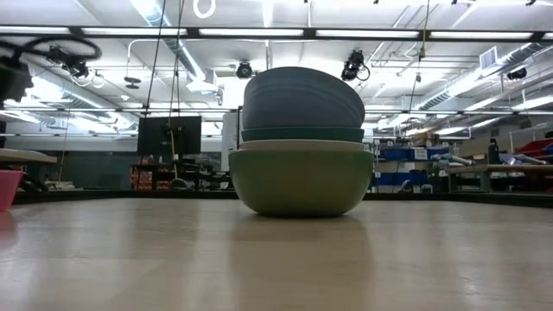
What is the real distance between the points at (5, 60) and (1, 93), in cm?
6.0
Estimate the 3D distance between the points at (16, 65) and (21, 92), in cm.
3.4
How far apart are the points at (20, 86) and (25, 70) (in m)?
0.036
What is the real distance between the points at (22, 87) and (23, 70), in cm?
2.8
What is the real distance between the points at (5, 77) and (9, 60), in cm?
6.1
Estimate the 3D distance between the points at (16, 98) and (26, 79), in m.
0.020
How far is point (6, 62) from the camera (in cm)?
29.4
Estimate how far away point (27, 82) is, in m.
0.289
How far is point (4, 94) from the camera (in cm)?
26.2
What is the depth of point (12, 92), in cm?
27.1
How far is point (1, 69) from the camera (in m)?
0.254
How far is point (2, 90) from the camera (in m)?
0.258
